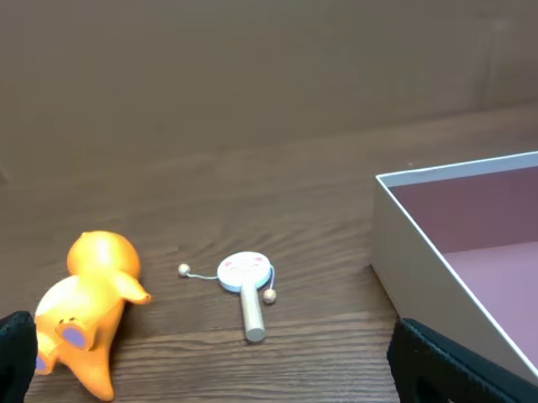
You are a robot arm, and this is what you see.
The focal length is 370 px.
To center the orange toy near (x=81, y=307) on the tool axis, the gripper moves 9.1 cm left and 10.1 cm down.
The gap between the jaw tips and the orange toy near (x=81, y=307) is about 18.1 cm.
